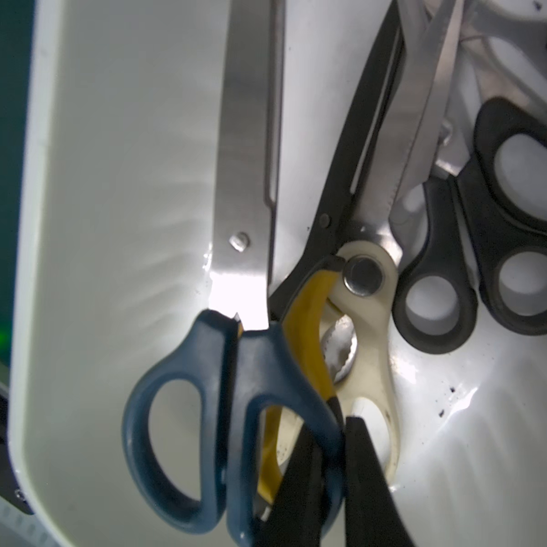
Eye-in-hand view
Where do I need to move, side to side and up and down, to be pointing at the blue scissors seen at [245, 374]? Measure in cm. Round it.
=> Correction is 2 cm left and 3 cm up.
